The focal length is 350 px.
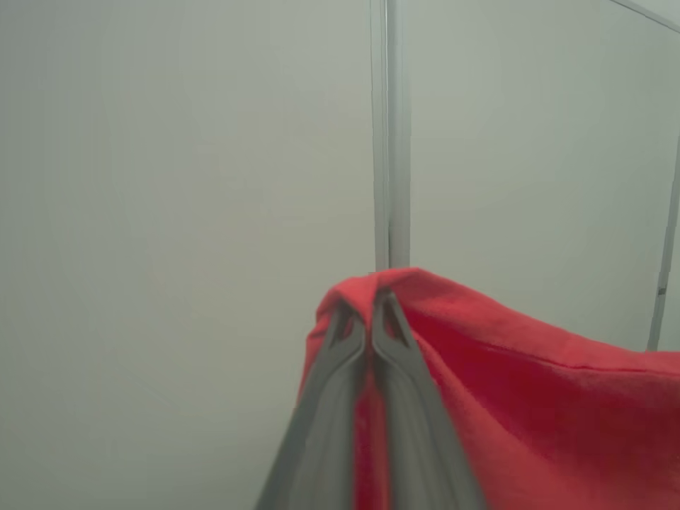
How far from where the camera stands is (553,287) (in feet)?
2.635

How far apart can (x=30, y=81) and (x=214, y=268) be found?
0.902 ft

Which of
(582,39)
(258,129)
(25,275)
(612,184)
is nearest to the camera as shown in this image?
(25,275)

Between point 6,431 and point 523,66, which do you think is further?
point 523,66

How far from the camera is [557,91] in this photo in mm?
699

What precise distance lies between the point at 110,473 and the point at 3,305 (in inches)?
9.79

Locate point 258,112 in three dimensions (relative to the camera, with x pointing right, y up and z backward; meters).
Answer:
(-0.110, 0.194, -0.495)

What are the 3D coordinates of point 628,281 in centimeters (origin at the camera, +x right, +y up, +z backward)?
(81.7, -7.4, -89.9)

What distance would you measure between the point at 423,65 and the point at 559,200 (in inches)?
17.51

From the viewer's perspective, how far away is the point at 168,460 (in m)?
0.491

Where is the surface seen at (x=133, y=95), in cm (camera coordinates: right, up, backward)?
(-24.0, 18.5, -43.0)

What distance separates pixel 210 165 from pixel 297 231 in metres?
0.149

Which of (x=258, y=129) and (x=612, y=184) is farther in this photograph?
(x=612, y=184)

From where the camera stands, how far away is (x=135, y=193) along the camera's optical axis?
1.454ft

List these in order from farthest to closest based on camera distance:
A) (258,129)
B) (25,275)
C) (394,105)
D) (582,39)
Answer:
(582,39), (394,105), (258,129), (25,275)

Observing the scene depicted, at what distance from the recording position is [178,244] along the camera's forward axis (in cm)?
47.1

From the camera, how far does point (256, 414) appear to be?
543mm

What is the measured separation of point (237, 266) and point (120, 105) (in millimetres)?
233

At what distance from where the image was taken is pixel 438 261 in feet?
2.212

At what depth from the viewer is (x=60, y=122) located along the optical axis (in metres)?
0.402

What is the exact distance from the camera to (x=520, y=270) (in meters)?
0.752

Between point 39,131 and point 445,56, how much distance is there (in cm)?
58.2

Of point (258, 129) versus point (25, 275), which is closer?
point (25, 275)
